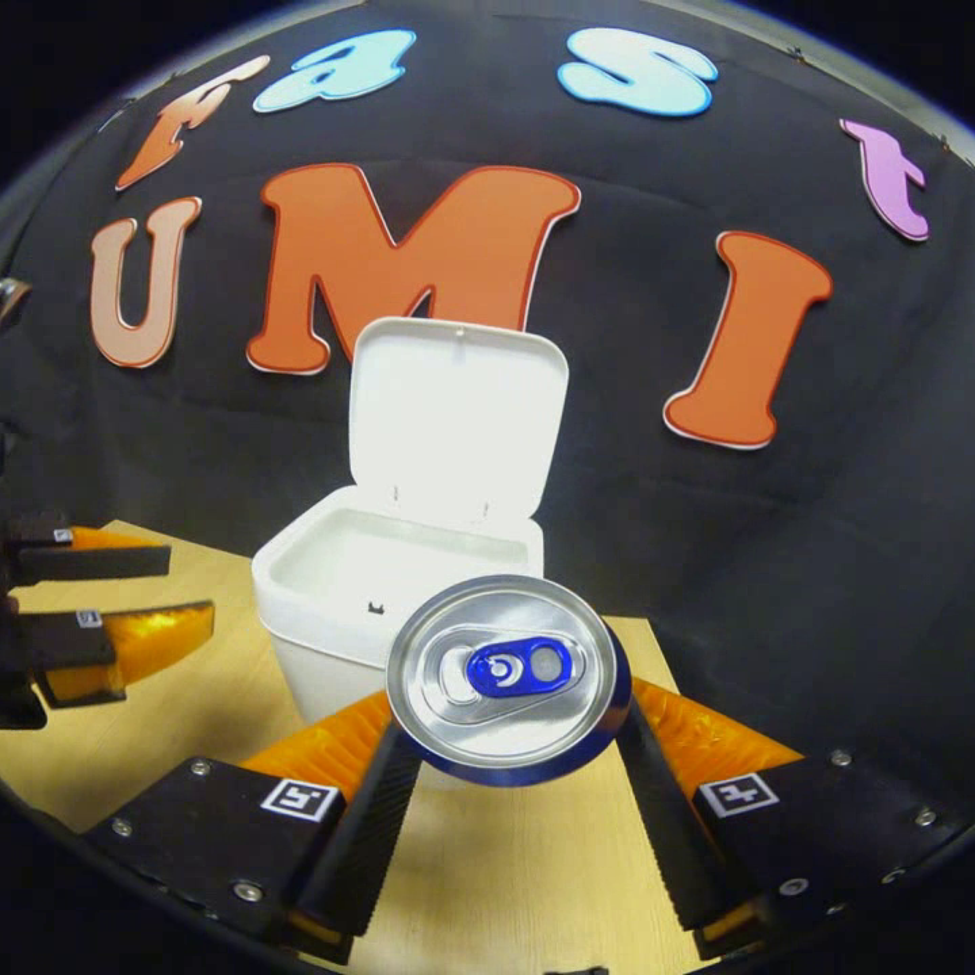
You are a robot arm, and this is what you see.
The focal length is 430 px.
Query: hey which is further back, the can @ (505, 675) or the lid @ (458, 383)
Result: the lid
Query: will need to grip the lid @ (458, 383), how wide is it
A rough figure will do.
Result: 20 cm
